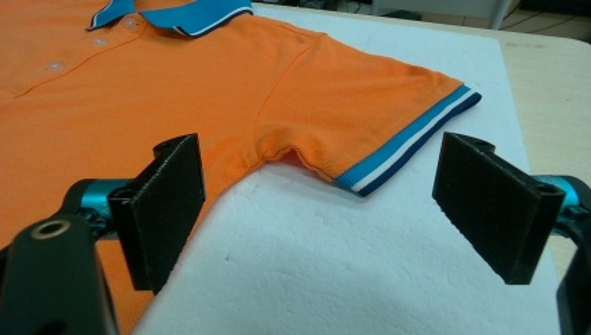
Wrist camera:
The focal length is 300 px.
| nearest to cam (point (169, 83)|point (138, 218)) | point (138, 218) |
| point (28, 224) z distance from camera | 5.7 inches |
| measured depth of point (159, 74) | 9.9 inches |
